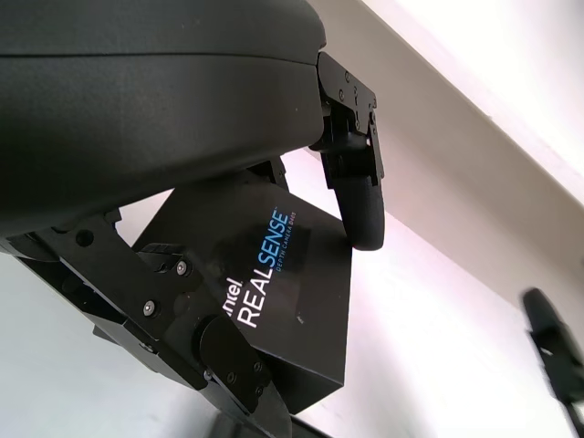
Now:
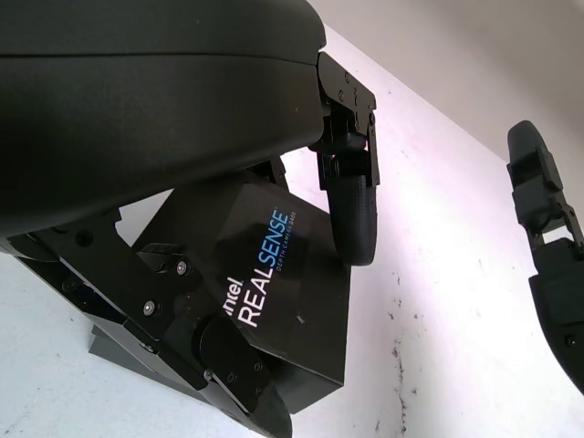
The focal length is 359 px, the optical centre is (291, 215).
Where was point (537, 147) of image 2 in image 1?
[555, 321]
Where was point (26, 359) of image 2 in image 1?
out of view
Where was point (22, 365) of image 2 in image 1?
out of view
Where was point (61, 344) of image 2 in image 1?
out of view
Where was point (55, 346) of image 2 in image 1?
out of view
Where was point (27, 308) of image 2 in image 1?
out of view
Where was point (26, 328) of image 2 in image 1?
out of view
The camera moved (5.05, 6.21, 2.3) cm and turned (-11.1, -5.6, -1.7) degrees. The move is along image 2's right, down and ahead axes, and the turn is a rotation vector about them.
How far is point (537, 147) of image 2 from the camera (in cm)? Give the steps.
In image 1: (555, 321)
Lens distortion: small
With the camera's turn undone = (555, 321) rotated by (11.1, 5.6, 1.7) degrees = (598, 262)
Disparity in y = 262 − 147 = 115 px
Pixels from centre = 262 − 215 = 47 px
Depth = (focal length × move down − pixels from centre × move ahead) ÷ disparity = (359 × 6.21 − 47 × 2.3) ÷ 115 = (2229.39 − 108.1) ÷ 115 = 2121.29 ÷ 115 = 18.4 cm
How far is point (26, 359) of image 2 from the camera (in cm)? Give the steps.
In image 1: out of view, so can't triangulate
Estimated depth ≈ 15.2 cm
